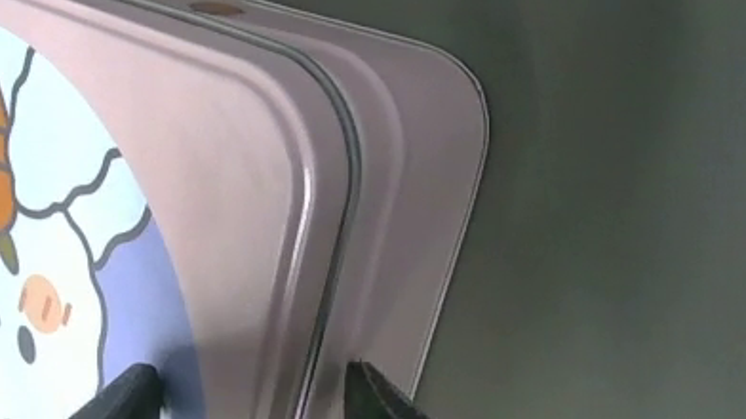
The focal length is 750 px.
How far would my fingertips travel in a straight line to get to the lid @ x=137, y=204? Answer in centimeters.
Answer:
4.1 centimetres from the fingertips.
